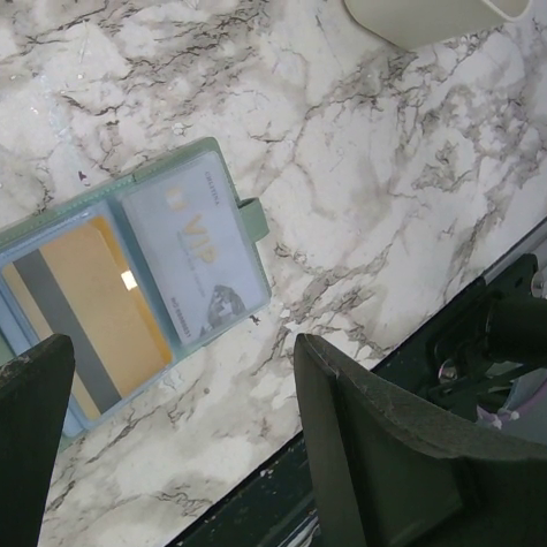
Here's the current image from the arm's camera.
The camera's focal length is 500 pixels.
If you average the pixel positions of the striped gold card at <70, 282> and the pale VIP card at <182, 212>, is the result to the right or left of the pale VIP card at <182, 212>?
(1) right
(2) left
2

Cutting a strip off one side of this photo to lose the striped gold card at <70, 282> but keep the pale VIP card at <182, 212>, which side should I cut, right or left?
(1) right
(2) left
2

